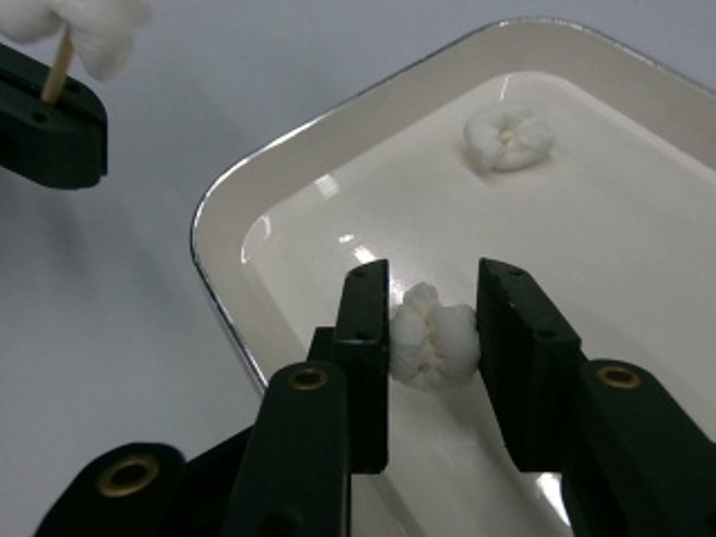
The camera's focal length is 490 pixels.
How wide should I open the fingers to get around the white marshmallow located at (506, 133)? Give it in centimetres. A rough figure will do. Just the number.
2
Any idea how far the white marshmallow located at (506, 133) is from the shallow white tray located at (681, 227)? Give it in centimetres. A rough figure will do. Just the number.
6
